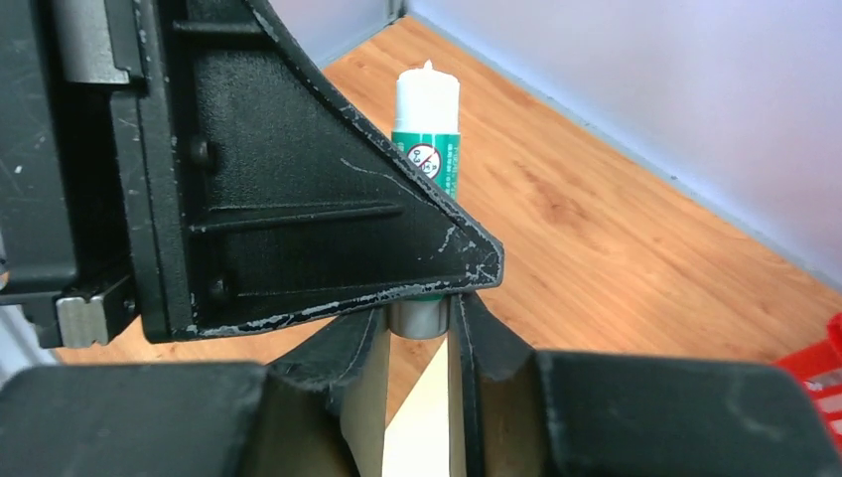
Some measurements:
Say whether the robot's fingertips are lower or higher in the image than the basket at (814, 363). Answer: Higher.
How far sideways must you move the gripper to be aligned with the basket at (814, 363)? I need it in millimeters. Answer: Right 303 millimeters.
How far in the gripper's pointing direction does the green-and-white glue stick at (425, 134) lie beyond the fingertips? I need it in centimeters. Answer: 1.2 centimeters.
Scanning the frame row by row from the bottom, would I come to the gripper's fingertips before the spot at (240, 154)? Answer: Yes.
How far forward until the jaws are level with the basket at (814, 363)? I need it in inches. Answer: 1.9 inches.
